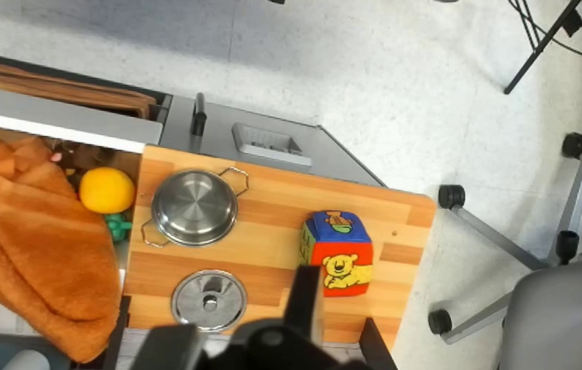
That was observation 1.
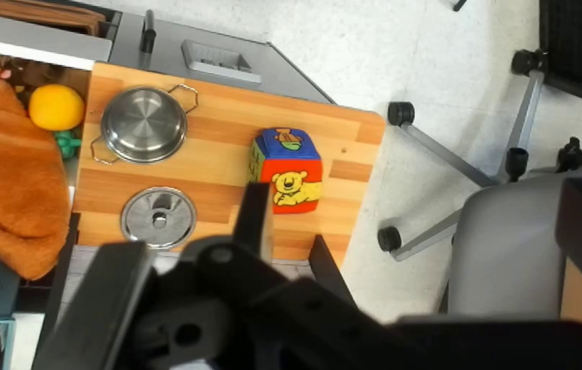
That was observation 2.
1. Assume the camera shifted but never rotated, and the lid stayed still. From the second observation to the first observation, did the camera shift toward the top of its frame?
yes
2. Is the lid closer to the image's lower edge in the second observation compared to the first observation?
no
